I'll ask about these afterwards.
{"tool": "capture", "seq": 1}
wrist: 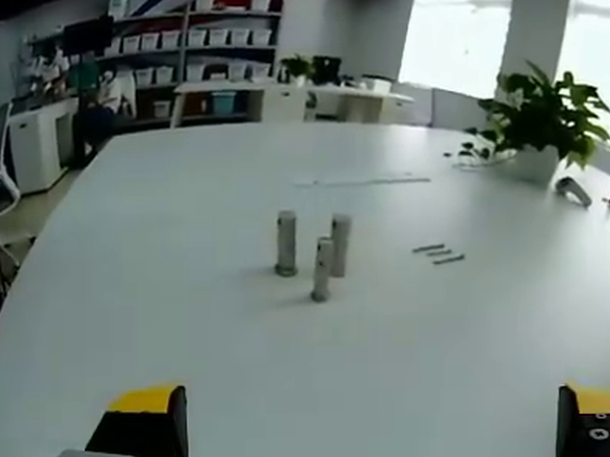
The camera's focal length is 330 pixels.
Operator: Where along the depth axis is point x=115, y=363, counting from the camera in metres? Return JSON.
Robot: {"estimate_m": 0.22}
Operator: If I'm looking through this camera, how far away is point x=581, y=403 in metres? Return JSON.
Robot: {"estimate_m": 0.07}
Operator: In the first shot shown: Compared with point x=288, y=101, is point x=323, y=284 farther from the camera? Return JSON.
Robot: {"estimate": false}
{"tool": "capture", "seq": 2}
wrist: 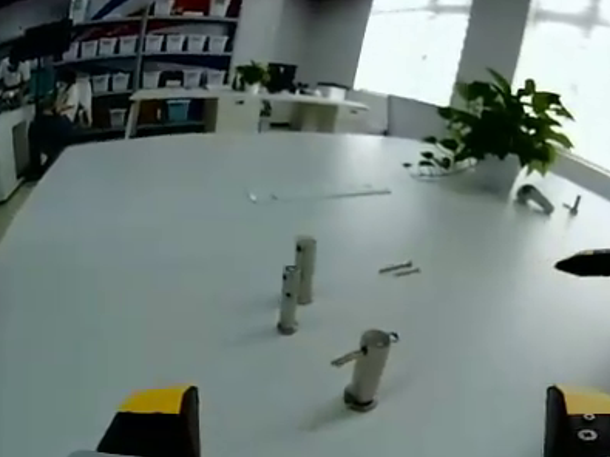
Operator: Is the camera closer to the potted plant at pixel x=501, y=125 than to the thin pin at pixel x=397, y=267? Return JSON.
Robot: {"estimate": false}
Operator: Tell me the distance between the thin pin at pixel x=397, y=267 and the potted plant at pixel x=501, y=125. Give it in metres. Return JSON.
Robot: {"estimate_m": 0.65}
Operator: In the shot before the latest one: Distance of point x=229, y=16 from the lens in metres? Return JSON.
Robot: {"estimate_m": 4.40}
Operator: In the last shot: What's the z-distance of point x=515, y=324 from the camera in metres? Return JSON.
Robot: {"estimate_m": 0.30}
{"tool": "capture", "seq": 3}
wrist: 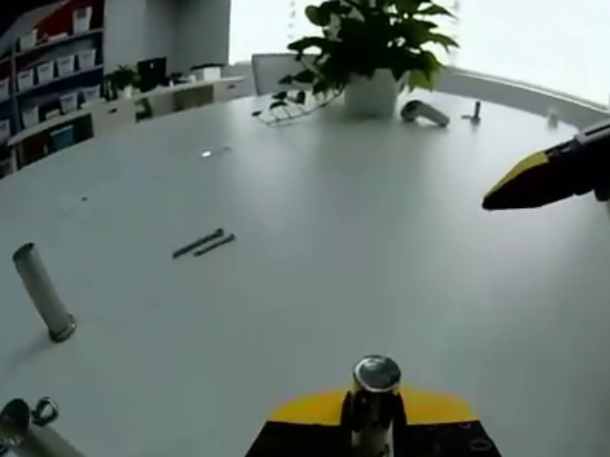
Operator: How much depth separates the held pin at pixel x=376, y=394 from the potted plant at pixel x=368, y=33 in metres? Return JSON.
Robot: {"estimate_m": 0.59}
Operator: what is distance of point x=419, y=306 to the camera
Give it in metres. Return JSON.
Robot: {"estimate_m": 0.19}
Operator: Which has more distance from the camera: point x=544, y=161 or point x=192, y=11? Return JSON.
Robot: {"estimate": "point x=192, y=11"}
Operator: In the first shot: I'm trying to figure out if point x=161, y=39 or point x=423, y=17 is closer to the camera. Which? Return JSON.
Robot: {"estimate": "point x=423, y=17"}
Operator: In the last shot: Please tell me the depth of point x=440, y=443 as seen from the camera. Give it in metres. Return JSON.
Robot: {"estimate_m": 0.06}
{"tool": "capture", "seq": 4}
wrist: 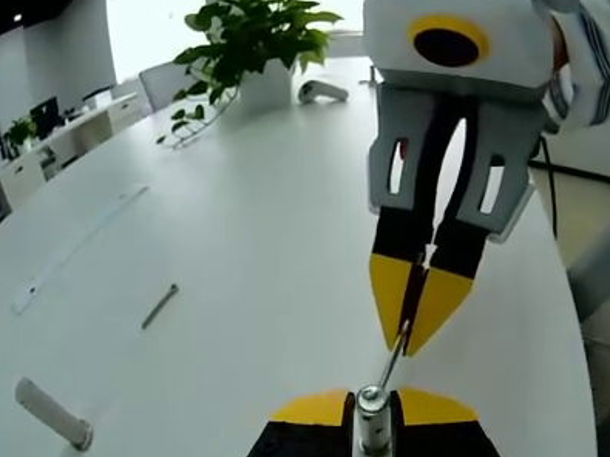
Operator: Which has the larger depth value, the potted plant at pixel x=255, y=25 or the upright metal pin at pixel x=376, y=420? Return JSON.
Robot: {"estimate": "potted plant"}
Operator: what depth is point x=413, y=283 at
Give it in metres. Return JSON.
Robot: {"estimate_m": 0.14}
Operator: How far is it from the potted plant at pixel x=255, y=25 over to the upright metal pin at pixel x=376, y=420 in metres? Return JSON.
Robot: {"estimate_m": 0.80}
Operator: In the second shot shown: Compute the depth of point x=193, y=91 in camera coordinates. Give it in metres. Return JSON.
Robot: {"estimate_m": 2.90}
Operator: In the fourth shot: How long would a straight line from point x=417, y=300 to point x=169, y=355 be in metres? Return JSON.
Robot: {"estimate_m": 0.19}
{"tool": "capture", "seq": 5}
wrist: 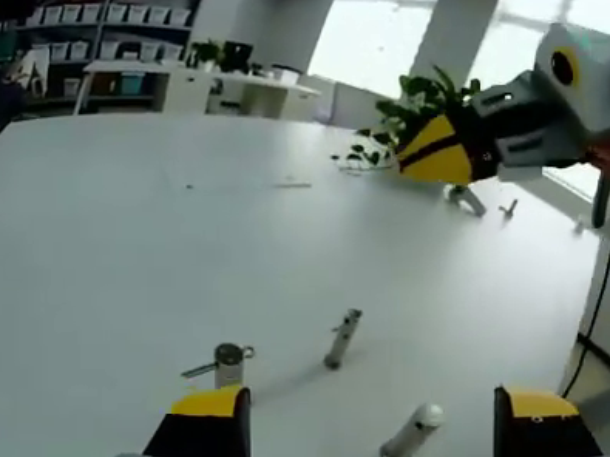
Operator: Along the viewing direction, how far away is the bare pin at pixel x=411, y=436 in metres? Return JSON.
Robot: {"estimate_m": 0.18}
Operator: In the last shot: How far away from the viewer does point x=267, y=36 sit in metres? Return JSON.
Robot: {"estimate_m": 5.04}
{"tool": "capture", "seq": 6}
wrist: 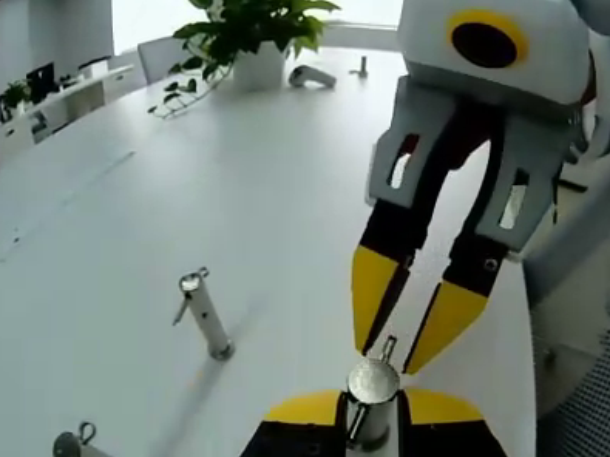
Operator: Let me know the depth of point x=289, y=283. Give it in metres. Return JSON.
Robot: {"estimate_m": 0.24}
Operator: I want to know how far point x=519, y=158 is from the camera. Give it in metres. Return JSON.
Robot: {"estimate_m": 0.11}
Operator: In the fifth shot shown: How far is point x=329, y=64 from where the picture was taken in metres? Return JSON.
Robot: {"estimate_m": 3.88}
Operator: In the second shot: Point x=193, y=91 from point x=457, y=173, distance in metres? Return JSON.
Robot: {"estimate_m": 2.80}
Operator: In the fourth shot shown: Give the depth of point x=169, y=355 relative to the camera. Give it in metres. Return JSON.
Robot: {"estimate_m": 0.22}
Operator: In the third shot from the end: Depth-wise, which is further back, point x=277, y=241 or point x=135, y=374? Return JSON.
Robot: {"estimate": "point x=277, y=241"}
